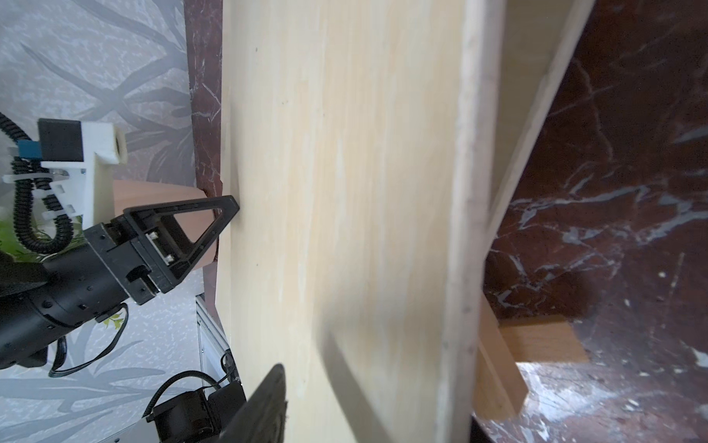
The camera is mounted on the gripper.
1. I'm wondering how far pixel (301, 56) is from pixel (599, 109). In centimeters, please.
14.9 cm
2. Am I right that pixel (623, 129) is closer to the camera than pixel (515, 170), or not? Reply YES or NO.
NO
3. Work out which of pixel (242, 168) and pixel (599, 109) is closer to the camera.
pixel (599, 109)
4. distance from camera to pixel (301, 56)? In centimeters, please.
11.7 cm
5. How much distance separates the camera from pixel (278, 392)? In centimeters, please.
8.2 cm
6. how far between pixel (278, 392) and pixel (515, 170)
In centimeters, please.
11.2 cm
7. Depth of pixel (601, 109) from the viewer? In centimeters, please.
13.3 cm
